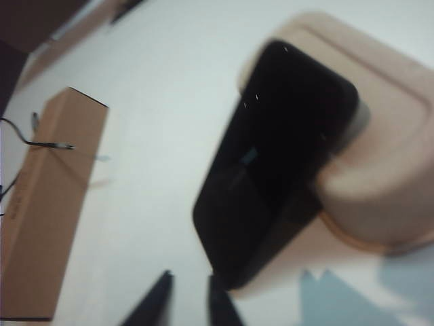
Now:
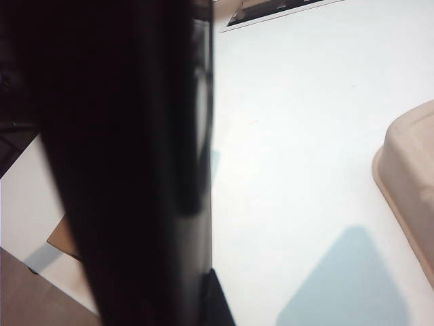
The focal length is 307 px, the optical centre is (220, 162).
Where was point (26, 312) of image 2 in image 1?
out of view
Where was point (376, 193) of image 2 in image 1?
hidden
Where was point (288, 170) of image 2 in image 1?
[183, 147]
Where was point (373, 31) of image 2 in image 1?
out of view
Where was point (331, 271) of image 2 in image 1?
hidden
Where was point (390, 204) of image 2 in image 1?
hidden
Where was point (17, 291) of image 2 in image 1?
out of view
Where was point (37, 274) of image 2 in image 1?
out of view
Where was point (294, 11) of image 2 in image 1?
out of view
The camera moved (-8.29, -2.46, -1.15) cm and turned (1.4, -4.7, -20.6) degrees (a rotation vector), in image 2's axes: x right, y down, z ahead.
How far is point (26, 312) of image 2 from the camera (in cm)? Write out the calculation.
Match in image 1: out of view, so can't triangulate
Estimated depth ≈ 151.3 cm
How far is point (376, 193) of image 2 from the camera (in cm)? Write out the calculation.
Match in image 1: hidden, so can't triangulate
Estimated depth ≈ 27.9 cm
